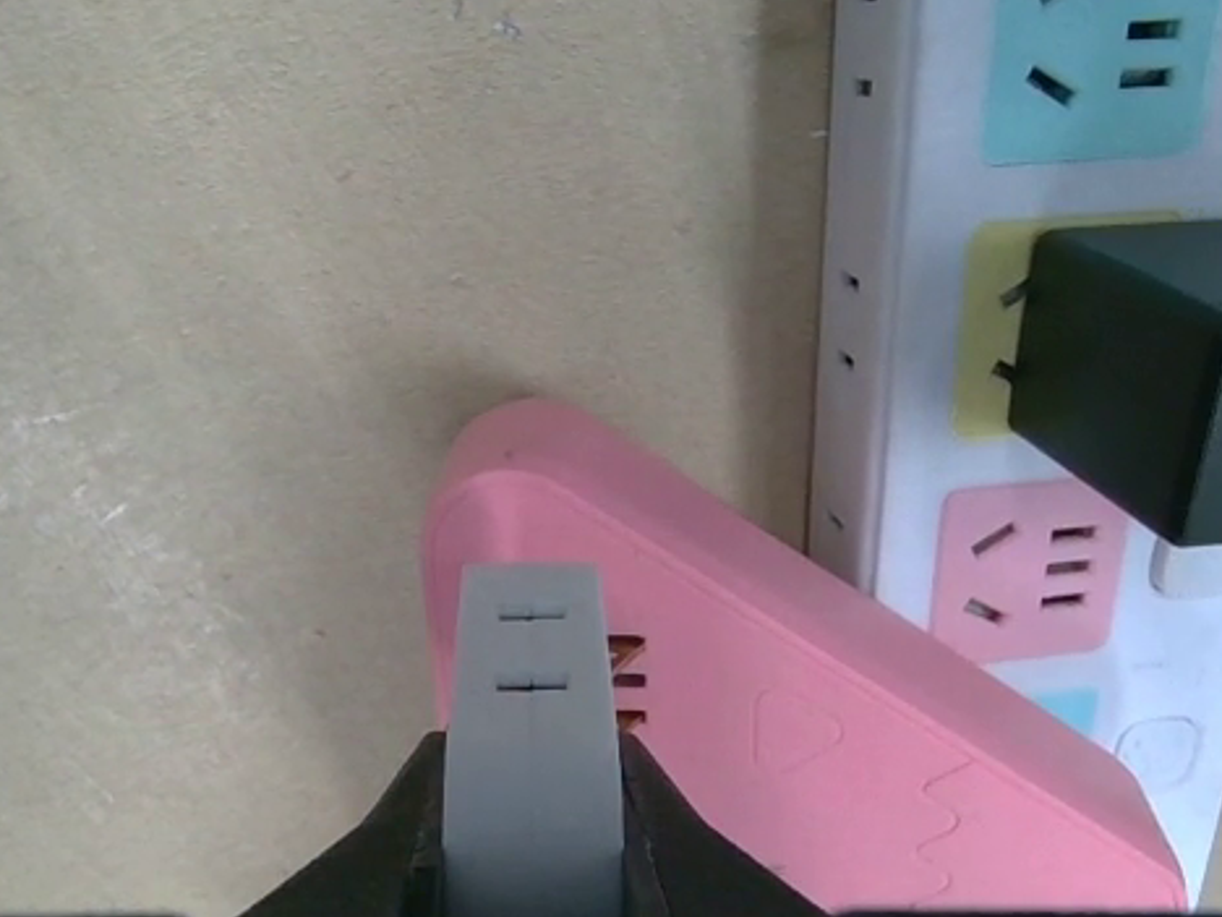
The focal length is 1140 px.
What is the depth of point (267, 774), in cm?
21.8
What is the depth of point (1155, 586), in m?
0.198
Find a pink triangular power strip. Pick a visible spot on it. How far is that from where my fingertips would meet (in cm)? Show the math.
Where the fingertips would meet: at (537, 752), depth ~ 14.8 cm
Pink triangular power strip: at (857, 756), depth ~ 16.7 cm
Ahead = object depth - fingertip depth = 16.7 - 14.8 = 1.9 cm
Right of the fingertips ~ 4.7 cm
Down from the fingertips ~ 0.4 cm
Distance = sqrt(ahead**2 + right**2 + down**2) = sqrt(1.9**2 + 4.7**2 + 0.4**2) = 5.1 cm
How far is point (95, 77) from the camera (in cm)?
16.4
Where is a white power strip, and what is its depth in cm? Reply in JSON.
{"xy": [1163, 77], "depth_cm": 16.1}
